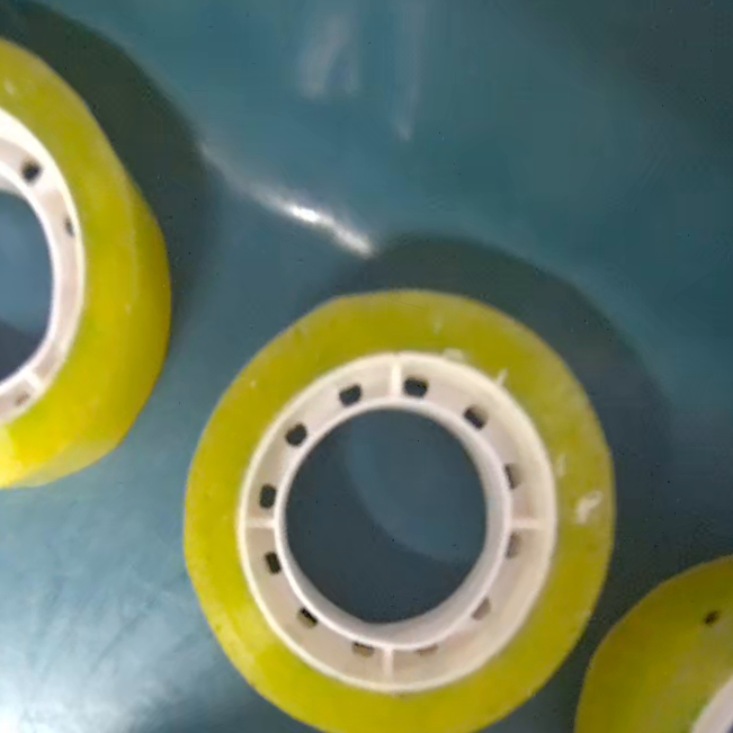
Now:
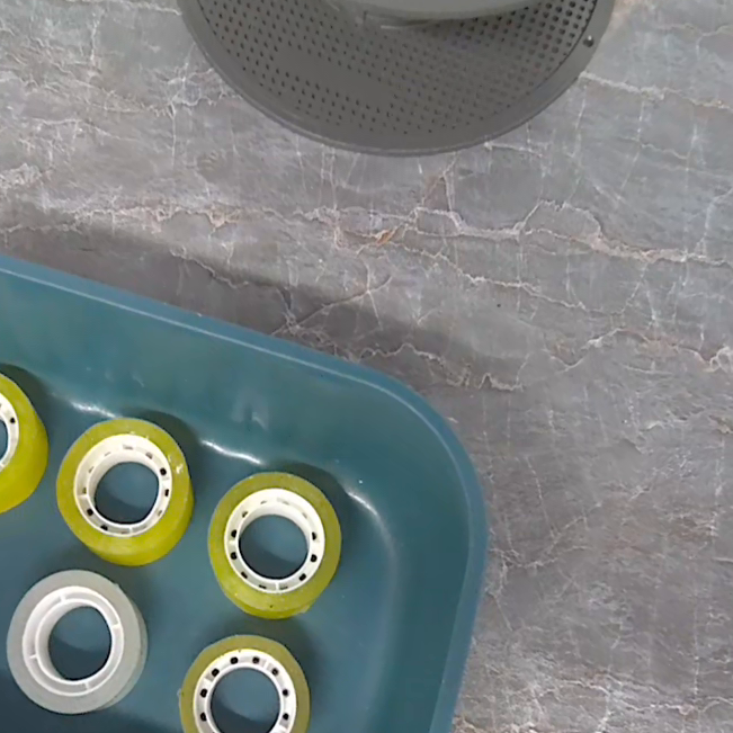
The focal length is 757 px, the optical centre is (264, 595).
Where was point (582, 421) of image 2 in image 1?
out of view
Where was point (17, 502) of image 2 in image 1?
[76, 468]
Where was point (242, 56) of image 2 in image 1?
out of view
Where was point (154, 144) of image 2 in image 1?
out of view
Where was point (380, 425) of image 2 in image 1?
out of view
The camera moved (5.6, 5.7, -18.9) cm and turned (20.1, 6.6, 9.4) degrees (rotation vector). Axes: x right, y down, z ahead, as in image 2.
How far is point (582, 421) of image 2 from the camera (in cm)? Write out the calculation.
In image 1: out of view, so can't triangulate
Depth by eye ~ 30.1 cm
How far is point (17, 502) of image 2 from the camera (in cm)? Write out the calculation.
In image 1: (76, 468)
Lens distortion: small, but non-square pixels can throw off triangulation
Depth by eye ~ 29.0 cm
